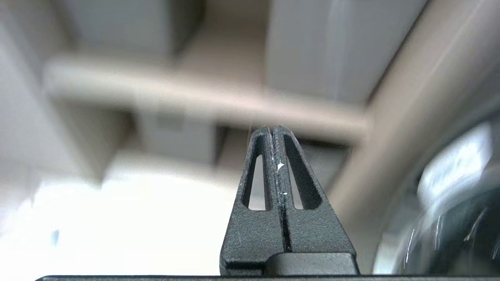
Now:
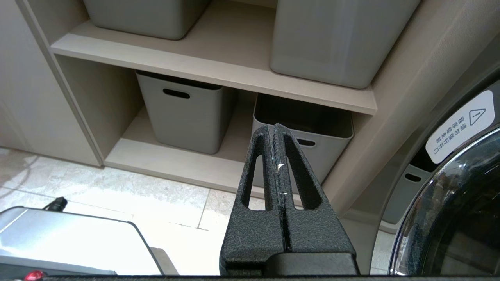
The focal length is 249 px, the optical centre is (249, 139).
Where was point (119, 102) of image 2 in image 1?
[113, 116]
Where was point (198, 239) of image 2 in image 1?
[196, 254]
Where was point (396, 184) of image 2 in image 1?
[392, 211]
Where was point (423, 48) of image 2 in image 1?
[418, 72]
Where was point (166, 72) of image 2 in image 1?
[159, 93]
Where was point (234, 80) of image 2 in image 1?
[229, 101]
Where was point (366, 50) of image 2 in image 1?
[361, 71]
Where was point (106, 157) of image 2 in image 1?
[102, 172]
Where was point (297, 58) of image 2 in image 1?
[291, 78]
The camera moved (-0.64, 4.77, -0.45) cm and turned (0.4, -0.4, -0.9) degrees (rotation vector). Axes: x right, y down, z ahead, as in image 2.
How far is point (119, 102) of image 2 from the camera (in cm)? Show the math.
In image 1: (113, 116)
Lens distortion: small
Without the rotation = (113, 116) rotated by (-0.4, 0.4, 0.9) degrees = (116, 116)
Shift in y = 116 - 102 = 14 px
Pixels from centre = 116 - 139 = -23 px
Depth = (focal length * move down - pixels from centre * move ahead) / shift = (249 * 4.77 - (-23) * (-0.45)) / 14 = (1187.73 - 10.35) / 14 = 1177.38 / 14 = 84.1 cm
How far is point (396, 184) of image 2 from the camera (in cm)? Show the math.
In image 1: (392, 211)
Lens distortion: small
Without the rotation = (392, 211) rotated by (-0.4, 0.4, 0.9) degrees = (393, 215)
Shift in y = 215 - 184 = 31 px
Pixels from centre = 215 - 139 = 76 px
Depth = (focal length * move down - pixels from centre * move ahead) / shift = (249 * 4.77 - 76 * (-0.45)) / 31 = (1187.73 - (-34.2)) / 31 = 1221.93 / 31 = 39.4 cm
